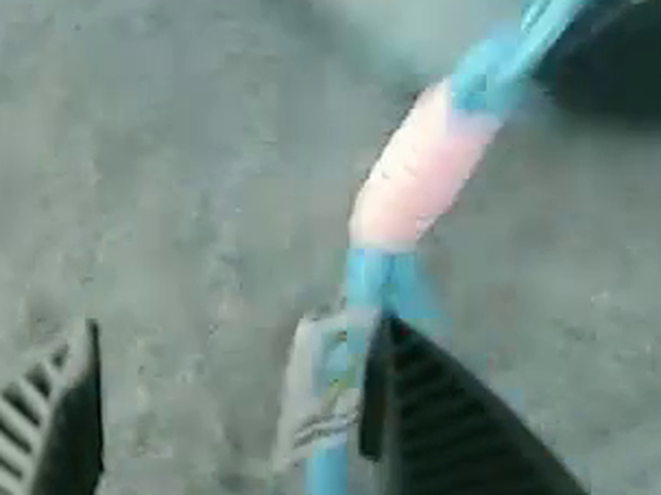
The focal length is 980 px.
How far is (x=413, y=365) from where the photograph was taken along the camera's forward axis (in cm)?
12.4

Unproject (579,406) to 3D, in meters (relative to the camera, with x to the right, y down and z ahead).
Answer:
(0.058, 0.037, 0.244)

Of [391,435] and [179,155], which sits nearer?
[391,435]

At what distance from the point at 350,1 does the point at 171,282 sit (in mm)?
119

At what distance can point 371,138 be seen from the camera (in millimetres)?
288

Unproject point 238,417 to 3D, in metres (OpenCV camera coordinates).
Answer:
(-0.022, 0.042, 0.243)

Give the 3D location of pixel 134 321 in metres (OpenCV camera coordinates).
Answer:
(-0.052, 0.020, 0.257)

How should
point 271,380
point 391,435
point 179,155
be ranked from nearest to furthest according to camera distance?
point 391,435 < point 271,380 < point 179,155

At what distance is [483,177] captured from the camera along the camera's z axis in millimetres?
279

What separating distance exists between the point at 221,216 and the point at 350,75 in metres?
0.064

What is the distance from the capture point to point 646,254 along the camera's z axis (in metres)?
0.266

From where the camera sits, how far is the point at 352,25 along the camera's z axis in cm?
31.6

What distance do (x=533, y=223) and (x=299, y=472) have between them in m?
0.092

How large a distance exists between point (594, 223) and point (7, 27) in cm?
19.7

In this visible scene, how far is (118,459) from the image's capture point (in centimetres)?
23.7

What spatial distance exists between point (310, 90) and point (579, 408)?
12.0 cm

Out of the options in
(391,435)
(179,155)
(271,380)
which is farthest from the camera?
(179,155)

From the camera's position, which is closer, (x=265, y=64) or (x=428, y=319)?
(x=428, y=319)

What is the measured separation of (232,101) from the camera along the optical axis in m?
0.298

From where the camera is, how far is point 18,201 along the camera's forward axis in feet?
0.918

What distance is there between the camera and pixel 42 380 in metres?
0.113

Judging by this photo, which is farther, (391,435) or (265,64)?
(265,64)

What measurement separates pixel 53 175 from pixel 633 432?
16.9cm
